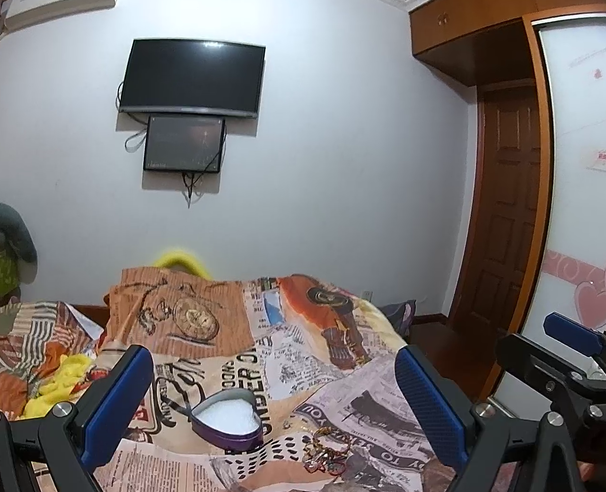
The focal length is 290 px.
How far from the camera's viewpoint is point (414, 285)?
211.1 cm

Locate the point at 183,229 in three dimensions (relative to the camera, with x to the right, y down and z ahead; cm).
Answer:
(-63.6, -9.2, 146.1)

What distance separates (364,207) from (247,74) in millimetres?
1056

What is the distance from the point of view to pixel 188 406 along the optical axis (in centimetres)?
36.9

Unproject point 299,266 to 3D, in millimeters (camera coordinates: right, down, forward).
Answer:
(-22, 121, 1740)

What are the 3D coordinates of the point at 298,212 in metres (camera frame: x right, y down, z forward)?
(-0.023, -0.190, 1.666)

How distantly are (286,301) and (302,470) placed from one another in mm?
677

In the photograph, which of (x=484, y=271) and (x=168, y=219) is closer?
(x=168, y=219)

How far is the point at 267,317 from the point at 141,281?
388 mm

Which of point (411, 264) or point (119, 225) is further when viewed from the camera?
point (411, 264)

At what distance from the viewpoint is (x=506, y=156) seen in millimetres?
1694

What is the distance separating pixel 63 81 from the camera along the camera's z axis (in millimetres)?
1013

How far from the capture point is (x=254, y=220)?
5.203 feet

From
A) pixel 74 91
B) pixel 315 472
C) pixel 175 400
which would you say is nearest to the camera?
pixel 315 472

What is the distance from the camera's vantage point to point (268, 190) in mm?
1580

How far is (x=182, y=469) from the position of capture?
249mm

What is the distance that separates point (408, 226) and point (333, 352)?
60.73 inches

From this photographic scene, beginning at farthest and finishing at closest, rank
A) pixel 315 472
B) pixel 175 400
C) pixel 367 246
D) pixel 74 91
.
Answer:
pixel 367 246 → pixel 74 91 → pixel 175 400 → pixel 315 472

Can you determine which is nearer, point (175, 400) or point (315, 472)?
point (315, 472)

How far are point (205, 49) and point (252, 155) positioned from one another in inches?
26.48

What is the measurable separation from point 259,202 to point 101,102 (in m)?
1.077

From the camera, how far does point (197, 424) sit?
31.5 centimetres

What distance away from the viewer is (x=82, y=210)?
4.024 ft
